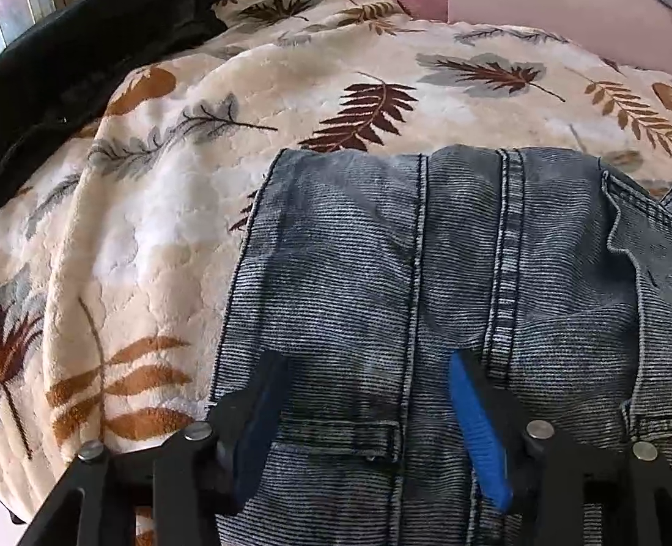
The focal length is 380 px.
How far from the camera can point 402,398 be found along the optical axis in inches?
4.23

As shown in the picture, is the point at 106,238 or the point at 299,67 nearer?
the point at 106,238

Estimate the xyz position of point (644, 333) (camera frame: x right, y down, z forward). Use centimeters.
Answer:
(11.1, 2.3, 10.1)

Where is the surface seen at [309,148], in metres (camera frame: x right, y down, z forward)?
(-0.018, -0.084, 0.243)

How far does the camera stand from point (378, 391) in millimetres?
109

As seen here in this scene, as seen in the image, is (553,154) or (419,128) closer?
(553,154)

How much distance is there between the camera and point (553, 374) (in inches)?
4.18

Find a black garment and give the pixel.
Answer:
[30,87]

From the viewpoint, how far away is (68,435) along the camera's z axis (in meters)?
0.12

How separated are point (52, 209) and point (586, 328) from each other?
0.33 meters

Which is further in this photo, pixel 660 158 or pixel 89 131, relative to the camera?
pixel 89 131

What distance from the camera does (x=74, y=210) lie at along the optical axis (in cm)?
19.7

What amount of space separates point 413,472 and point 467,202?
10.1 cm

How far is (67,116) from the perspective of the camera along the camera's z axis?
295 millimetres

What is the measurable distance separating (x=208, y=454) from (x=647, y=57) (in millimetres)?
763

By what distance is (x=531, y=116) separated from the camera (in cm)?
26.7

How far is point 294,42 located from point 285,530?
0.37 m

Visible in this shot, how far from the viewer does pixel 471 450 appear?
81 millimetres
